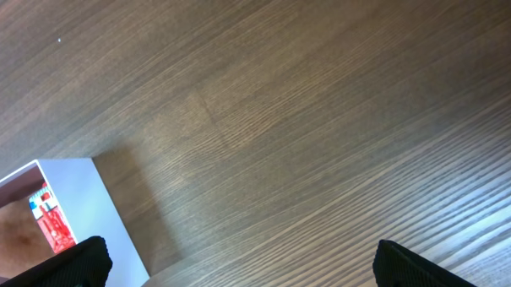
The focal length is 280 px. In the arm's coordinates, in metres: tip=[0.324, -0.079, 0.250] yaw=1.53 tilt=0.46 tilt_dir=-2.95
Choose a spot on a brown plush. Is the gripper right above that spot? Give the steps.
Brown plush: at (13, 248)
Going straight down, the gripper lands at: (264, 181)
Error right in the picture ≈ -0.292 m
Error up in the picture ≈ -0.080 m
Picture right, in the arm's axes = (cos(yaw), sin(yaw)) = (cos(1.53), sin(1.53)) = (0.041, 0.999)
Picture up, in the arm's axes = (-sin(yaw), cos(yaw)) = (-0.999, 0.041)
Move = error right × picture right + error up × picture up = -0.292 × (0.041, 0.999) + (-0.080) × (-0.999, 0.041) = (0.068, -0.295) m
New position = tip + move = (0.324, -0.079) + (0.068, -0.295) = (0.392, -0.374) m
Distance to move = √(0.068² + (-0.295)²) = 0.303 m
Lined up (within 0.02 m)? 0.303 ≥ 0.02, so no
